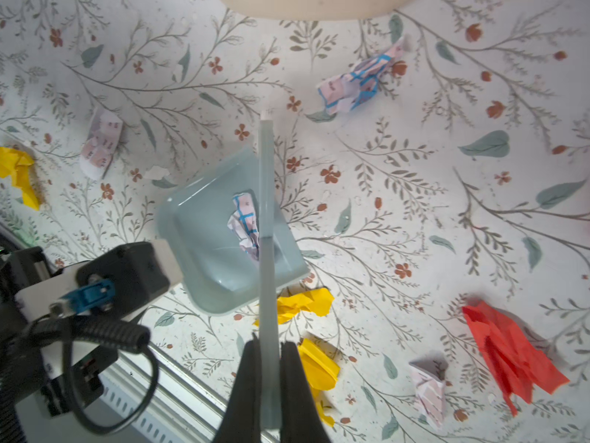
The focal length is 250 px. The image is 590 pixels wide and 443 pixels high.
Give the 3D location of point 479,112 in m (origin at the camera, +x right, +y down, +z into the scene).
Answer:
(0.142, -0.080, 0.206)

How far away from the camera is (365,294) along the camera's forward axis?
9.73 inches

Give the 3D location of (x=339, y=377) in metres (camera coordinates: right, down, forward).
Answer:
(0.045, 0.153, 0.268)

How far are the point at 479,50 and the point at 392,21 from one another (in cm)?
6.7

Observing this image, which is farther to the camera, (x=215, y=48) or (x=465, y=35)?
(x=215, y=48)

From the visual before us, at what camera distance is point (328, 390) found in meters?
0.259

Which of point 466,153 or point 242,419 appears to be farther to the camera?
point 466,153

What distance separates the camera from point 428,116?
21.1 centimetres

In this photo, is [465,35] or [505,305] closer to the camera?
[465,35]

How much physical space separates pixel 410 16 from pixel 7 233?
53.1 cm

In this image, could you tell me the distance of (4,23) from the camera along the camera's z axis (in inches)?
9.88

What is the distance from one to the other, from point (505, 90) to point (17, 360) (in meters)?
0.361

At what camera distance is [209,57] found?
0.743ft

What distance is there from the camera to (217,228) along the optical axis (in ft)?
0.840

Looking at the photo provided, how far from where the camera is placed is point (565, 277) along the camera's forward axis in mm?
220

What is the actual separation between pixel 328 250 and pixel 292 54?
0.170 meters

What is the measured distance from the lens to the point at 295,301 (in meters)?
0.247
